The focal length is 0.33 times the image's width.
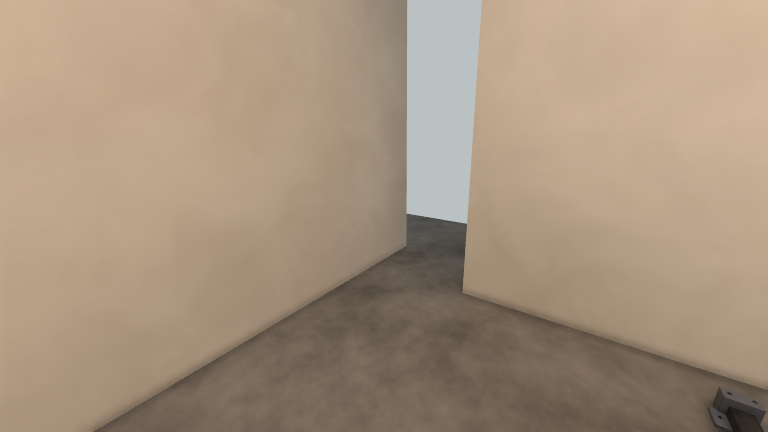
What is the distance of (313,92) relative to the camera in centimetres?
109.9

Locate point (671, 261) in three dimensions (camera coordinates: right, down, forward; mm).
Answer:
(881, 139, 847)

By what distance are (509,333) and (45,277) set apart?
1323mm

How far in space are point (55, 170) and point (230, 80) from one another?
471mm

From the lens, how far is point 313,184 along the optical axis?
116.7cm

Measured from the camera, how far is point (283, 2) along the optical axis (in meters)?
0.95

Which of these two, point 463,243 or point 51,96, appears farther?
point 463,243

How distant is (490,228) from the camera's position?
3.796 feet

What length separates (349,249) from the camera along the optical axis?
141.4cm

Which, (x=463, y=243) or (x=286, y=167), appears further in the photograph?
(x=463, y=243)

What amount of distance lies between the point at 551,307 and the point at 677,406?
1.300ft

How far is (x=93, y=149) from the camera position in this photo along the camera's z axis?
2.097ft

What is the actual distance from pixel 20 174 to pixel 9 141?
2.55 inches

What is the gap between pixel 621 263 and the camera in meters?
0.92

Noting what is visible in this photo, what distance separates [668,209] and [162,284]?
1494mm

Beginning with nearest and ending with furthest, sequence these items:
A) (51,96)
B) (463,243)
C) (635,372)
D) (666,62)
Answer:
(51,96), (666,62), (635,372), (463,243)

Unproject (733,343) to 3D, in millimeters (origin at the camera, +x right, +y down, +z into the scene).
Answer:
(1022, 373, 809)

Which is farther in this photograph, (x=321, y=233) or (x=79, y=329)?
(x=321, y=233)

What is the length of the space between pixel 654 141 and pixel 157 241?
144.5cm

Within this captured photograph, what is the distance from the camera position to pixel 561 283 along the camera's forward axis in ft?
3.43

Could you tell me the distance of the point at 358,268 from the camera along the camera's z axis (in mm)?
1497

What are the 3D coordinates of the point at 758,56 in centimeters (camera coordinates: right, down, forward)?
(90.6, -38.6, 66.9)

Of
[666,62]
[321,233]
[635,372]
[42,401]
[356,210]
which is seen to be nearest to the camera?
[42,401]
